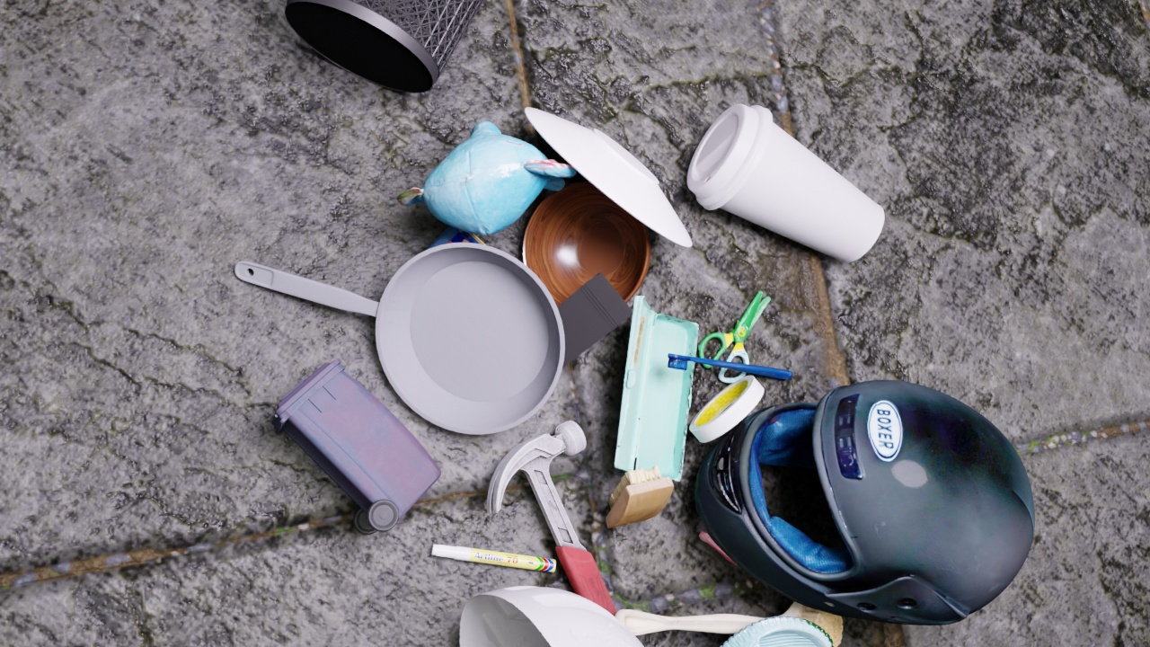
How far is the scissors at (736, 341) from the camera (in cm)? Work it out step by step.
Edges: (699, 355), (770, 296)
Real size parallel to the image plane: about 11.1 cm
Apparent size = sqrt((770 - 699)^2 + (355 - 296)^2) = 92 px
Focal length: about 820 px
Depth = focal length * real size / apparent size = 820 * 11.1 / 92 = 98.9 cm
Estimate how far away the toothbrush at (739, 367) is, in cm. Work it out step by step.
Edges: (668, 361), (792, 376)
Real size parallel to the image plane: about 14.3 cm
Apparent size = sqrt((792 - 668)^2 + (376 - 361)^2) = 125 px
Depth = focal length * real size / apparent size = 820 * 14.3 / 125 = 93.8 cm
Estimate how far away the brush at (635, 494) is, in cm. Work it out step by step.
Edges: (610, 498), (670, 497)
Real size parallel to the image plane: about 6.4 cm
Apparent size = sqrt((670 - 610)^2 + (498 - 497)^2) = 60 px
Depth = focal length * real size / apparent size = 820 * 6.4 / 60 = 87.5 cm
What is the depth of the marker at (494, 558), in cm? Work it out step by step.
Edges: (431, 549), (556, 566)
Real size parallel to the image plane: about 13.4 cm
Apparent size = sqrt((556 - 431)^2 + (566 - 549)^2) = 126 px
Depth = focal length * real size / apparent size = 820 * 13.4 / 126 = 87.2 cm
